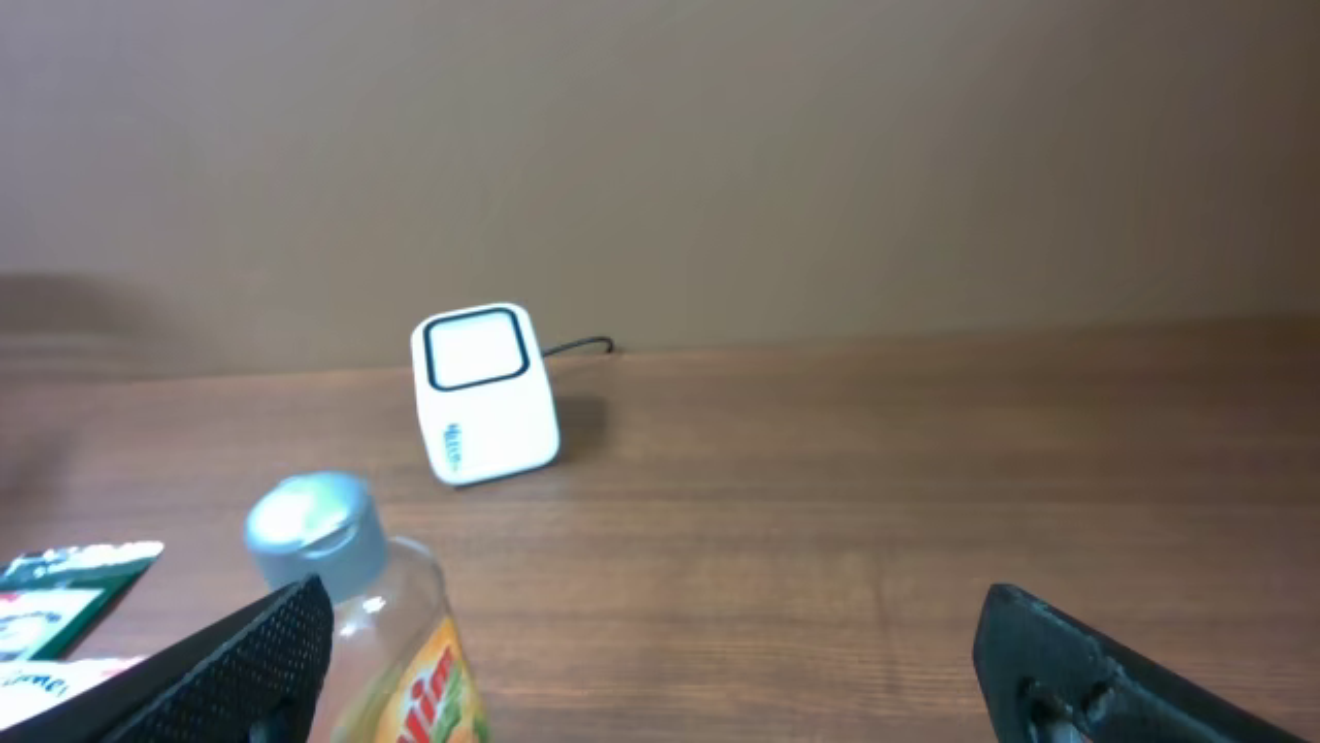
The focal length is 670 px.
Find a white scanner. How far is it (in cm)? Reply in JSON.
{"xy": [479, 368], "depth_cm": 47.2}
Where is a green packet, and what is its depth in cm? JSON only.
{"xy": [62, 585], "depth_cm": 39.8}
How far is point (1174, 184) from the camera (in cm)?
51.7
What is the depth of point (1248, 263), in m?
0.54
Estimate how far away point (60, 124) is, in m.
0.59
